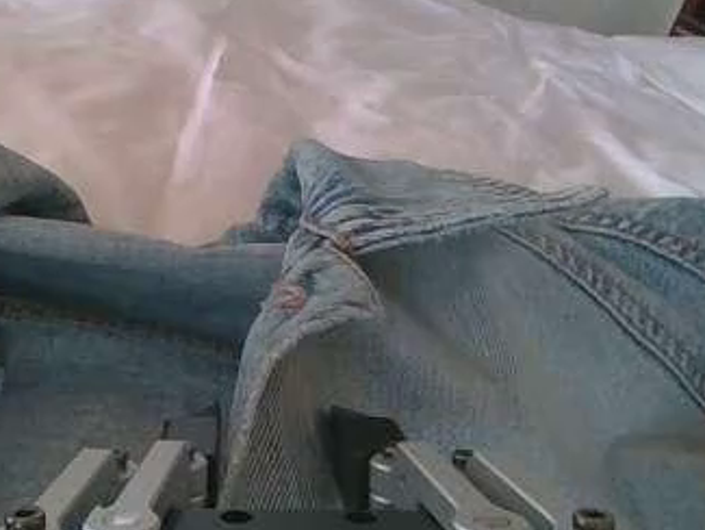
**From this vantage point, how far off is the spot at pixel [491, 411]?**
26.6cm

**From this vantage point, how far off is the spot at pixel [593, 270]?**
28.8cm

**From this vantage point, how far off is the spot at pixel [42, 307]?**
26.6cm

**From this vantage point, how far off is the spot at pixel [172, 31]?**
64.9cm

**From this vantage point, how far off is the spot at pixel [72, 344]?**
26.6cm

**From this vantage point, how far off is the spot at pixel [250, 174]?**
46.5cm

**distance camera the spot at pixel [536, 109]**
85.1cm

